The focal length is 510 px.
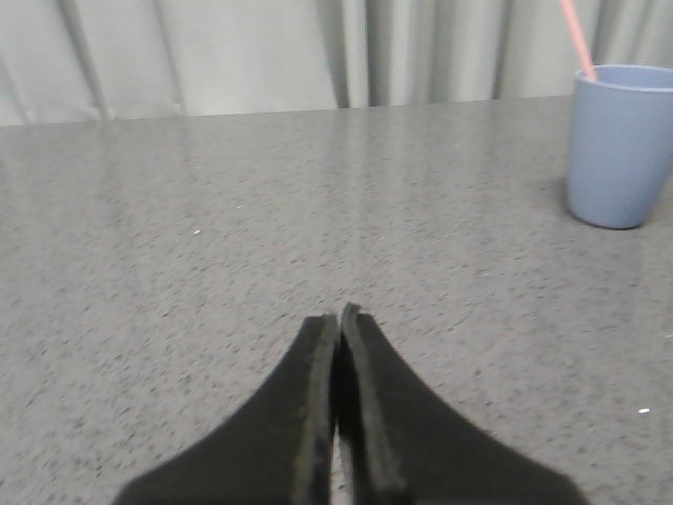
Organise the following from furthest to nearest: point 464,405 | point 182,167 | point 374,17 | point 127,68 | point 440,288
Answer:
point 374,17 > point 127,68 > point 182,167 > point 440,288 > point 464,405

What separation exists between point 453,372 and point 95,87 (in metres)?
0.560

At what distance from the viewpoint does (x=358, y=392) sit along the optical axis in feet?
0.277

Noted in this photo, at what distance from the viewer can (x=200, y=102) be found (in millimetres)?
658

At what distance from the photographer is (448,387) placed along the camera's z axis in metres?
0.247

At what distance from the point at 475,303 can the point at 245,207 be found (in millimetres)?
205

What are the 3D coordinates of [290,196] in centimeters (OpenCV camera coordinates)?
(-4.0, -2.8, 44.1)

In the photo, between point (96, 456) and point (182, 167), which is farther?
point (182, 167)

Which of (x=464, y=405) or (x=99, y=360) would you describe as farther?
(x=99, y=360)

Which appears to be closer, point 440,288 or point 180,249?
point 440,288

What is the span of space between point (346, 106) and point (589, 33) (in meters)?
0.337

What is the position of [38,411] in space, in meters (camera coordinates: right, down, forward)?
(-0.137, 0.084, 0.238)

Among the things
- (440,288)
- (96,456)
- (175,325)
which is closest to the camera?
(96,456)

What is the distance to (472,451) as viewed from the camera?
64 mm

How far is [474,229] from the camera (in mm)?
384

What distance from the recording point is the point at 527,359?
26.3cm

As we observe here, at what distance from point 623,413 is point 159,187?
15.18 inches

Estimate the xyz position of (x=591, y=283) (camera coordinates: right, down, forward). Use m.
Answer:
(0.156, 0.033, 0.320)

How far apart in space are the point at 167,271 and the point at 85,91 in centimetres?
39.1

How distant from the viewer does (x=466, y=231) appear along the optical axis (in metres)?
0.381

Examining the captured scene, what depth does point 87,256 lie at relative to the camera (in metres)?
0.359

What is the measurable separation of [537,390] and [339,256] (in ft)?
0.508

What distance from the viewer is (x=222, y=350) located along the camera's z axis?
0.272 metres
